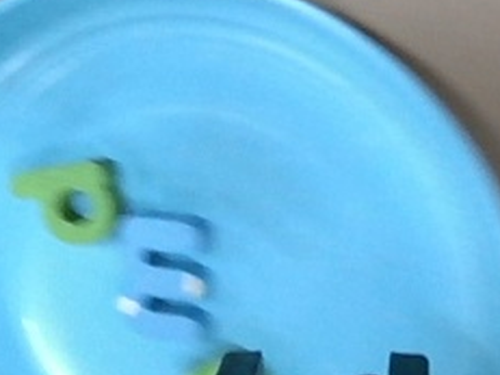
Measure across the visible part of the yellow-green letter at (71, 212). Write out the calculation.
Physical size ≈ 2.4 cm
Edges: (62, 163), (77, 244)
Size in the image = sqrt((77 - 62)^2 + (244 - 163)^2) = 82 px
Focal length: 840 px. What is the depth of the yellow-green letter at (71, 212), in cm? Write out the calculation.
Distance = focal length * physical size / size in the image = 840 * 2.4 / 82 = 24.6 cm
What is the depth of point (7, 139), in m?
0.237
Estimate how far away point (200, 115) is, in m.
0.229
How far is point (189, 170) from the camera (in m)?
0.233
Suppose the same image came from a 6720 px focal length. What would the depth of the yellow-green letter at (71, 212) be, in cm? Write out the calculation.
Distance = focal length * physical size / size in the image = 6720 * 2.4 / 82 = 196.7 cm
